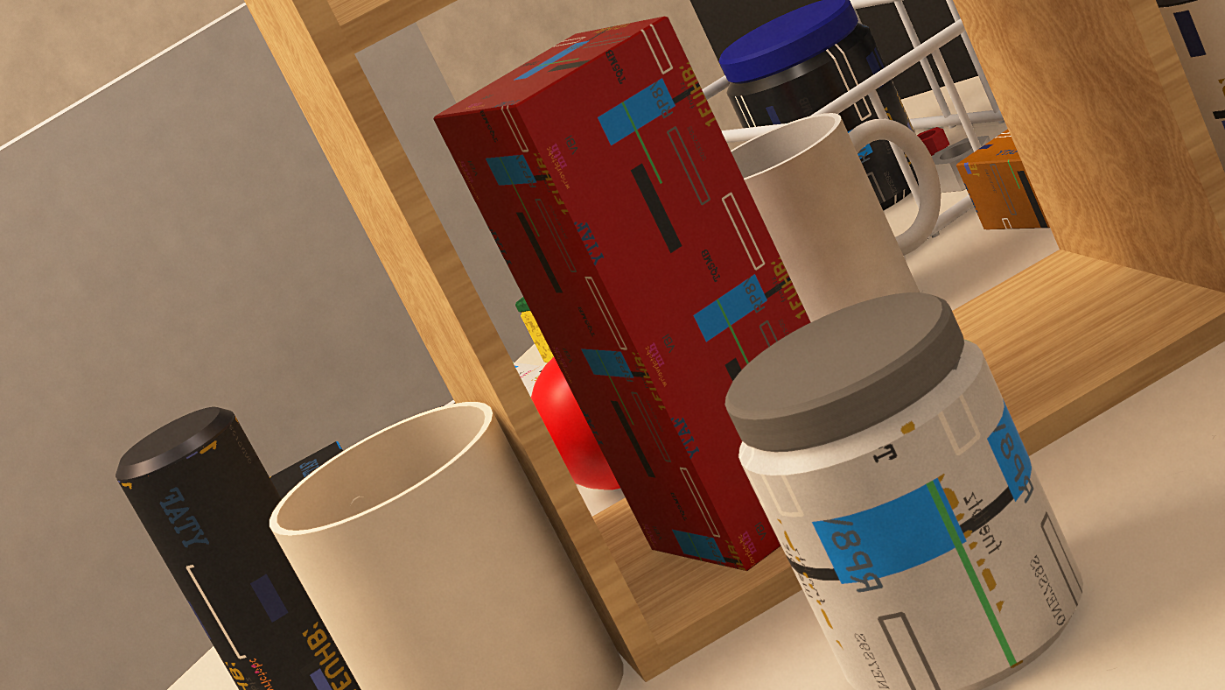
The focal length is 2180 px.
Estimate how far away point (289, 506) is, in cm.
80.8
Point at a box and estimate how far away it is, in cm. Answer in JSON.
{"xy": [636, 268], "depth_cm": 79.1}
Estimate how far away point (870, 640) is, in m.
0.681
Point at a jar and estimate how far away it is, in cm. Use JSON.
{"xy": [904, 497], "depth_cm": 65.7}
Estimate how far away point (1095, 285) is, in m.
0.925
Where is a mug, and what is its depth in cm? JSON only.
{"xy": [443, 564], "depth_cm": 75.7}
